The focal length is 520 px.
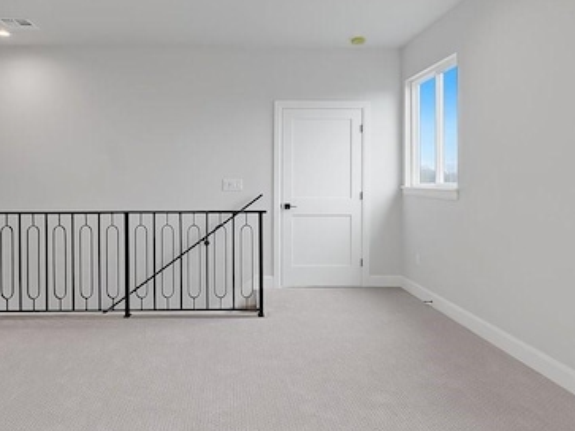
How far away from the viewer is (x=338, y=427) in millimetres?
2598

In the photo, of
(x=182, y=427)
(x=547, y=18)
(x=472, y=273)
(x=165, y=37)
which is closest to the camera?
(x=182, y=427)

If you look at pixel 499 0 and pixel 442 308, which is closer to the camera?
pixel 499 0

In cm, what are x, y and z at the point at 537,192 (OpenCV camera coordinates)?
(153, -15, 335)

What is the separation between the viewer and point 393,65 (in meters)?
5.76

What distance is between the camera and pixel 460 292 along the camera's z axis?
450 cm

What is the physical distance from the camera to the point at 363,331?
422cm

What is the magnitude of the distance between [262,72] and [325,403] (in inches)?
149

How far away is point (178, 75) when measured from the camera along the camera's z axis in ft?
18.0

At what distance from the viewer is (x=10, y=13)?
4.19m

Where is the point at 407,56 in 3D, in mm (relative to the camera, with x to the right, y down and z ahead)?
(1263, -1697, 5547)

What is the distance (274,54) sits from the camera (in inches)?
221

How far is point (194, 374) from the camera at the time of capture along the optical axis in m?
3.23

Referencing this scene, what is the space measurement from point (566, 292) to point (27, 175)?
4.97m

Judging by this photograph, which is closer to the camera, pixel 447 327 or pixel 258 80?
pixel 447 327

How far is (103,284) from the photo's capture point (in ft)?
18.5

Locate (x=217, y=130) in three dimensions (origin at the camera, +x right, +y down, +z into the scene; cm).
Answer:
(-77, -93, 559)

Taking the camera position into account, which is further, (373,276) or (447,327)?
(373,276)

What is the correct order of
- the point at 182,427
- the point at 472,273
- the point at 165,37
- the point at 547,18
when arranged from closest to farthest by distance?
the point at 182,427 < the point at 547,18 < the point at 472,273 < the point at 165,37

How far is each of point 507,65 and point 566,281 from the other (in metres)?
1.49

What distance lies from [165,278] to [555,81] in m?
4.14

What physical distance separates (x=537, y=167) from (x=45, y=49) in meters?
4.81

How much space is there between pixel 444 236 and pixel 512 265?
1131 millimetres
